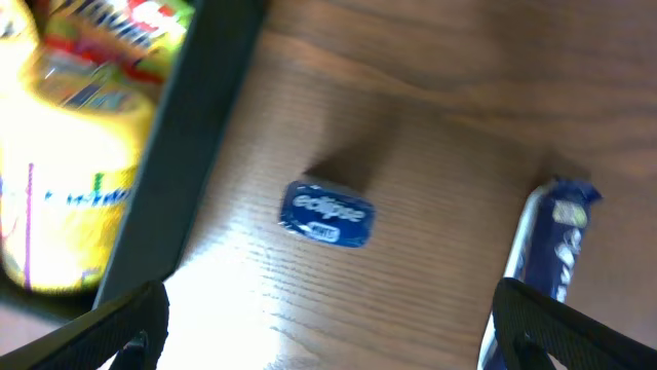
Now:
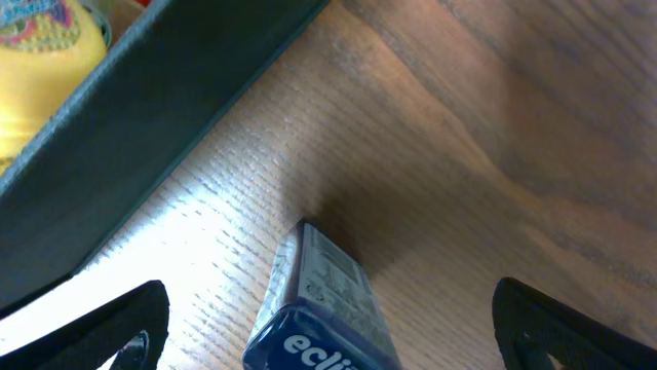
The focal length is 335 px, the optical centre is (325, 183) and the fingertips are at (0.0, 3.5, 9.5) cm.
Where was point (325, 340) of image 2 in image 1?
[317, 192]
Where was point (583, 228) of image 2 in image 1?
[490, 100]
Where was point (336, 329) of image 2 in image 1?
[322, 187]
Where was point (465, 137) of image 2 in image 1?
[383, 76]
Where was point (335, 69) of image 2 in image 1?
[280, 71]
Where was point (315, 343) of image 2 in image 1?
[312, 196]
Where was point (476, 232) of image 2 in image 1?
[419, 133]
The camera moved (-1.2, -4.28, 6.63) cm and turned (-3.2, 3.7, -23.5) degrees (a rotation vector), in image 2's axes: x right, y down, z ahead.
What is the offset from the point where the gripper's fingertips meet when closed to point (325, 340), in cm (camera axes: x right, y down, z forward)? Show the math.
In image 1: (317, 192)
Lens distortion: small
Without the rotation = (317, 192) rotated by (3.2, -3.7, 23.5) degrees = (297, 165)
Disparity in y = 165 - 340 = -175 px
Pixels from centre = 165 - 183 = -18 px
Depth = (focal length * move down - pixels from centre * move ahead) / disparity = (335 * (-4.28) - (-18) * 6.63) / (-175) = (-1433.8 - (-119.34)) / (-175) = -1314.46 / (-175) = 7.5 cm
Right of the camera = (x - centre x) * depth / focal length = (325 - 325) * 7.5 / 335 = 0.0 cm
Down from the camera = (y - centre y) * depth / focal length = (340 - 183) * 7.5 / 335 = 3.5 cm
Offset = (right, down, depth) - fingertips = (0.0, 3.5, 7.5) - (0.0, 3.5, 9.5) = (0.0, 0.0, -2.0) cm
Between the fingers? yes
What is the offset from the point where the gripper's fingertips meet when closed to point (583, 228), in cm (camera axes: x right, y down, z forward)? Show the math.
In image 1: (490, 100)
Lens distortion: small
Without the rotation = (490, 100) rotated by (3.2, -3.7, 23.5) degrees = (488, 151)
Disparity in x = 488 - 583 = -95 px
Pixels from centre = 488 - 325 = 163 px
Depth = (focal length * move right - pixels from centre * move ahead) / disparity = (335 * (-1.2) - 163 * 6.63) / (-95) = (-402 - 1080.69) / (-95) = -1482.69 / (-95) = 15.6 cm
Right of the camera: about 12.2 cm
Down from the camera: about 2.1 cm
Offset = (right, down, depth) - fingertips = (12.2, 2.1, 15.6) - (0.0, 3.5, 9.5) = (12.2, -1.4, 6.1) cm
Between the fingers? no
